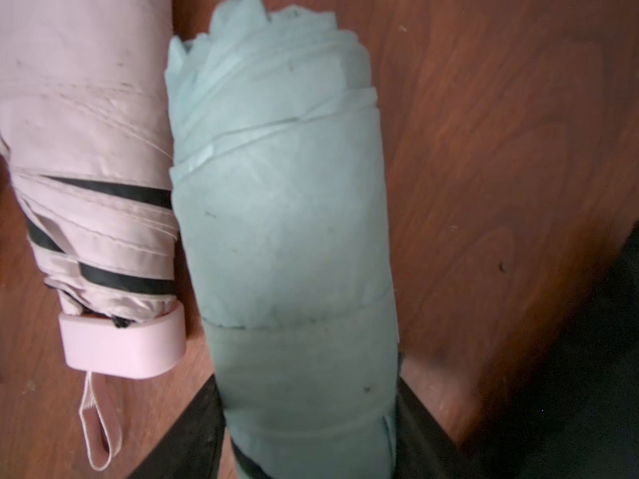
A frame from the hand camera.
How far left or right of the fingertips is the pink umbrella seen at (82, 144) (inches)? Answer: left by 3.0
Determine the axial distance between the fingertips and the pink umbrella seen at (82, 144). Report lengths in inches. Answer: 1.1
Estimate how far the black sleeve seen at (622, 353) sits to the left or right of the gripper tips. Report lengths in inches. Answer: right by 3.5
What lateral correction lines the TCP up with the bare mint umbrella seen at (280, 207) (inches)? Answer: left by 0.3
Which way in the onboard image, up or down, gets the tool pointing at the black sleeve seen at (622, 353)? Answer: up
